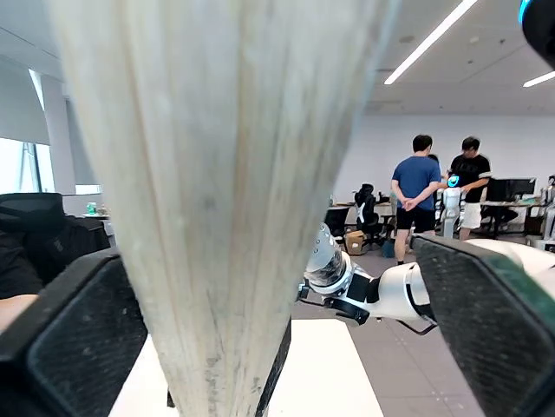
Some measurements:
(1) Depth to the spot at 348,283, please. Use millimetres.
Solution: 388mm
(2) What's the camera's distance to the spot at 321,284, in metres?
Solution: 0.386m
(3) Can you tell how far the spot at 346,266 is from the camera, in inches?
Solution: 15.3in
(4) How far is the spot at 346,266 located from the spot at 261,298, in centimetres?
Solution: 33.6cm
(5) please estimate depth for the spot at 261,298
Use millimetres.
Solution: 69mm
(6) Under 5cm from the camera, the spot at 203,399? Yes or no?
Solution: no
